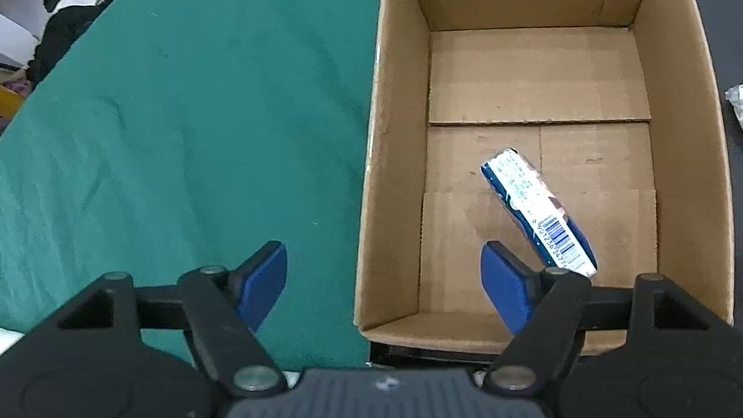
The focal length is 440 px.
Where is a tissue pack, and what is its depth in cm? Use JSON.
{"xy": [537, 215], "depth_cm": 17.8}
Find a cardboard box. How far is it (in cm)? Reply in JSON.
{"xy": [707, 129], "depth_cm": 14.4}
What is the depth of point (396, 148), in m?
0.20
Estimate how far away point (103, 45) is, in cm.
43.2
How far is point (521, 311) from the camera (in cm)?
9.6
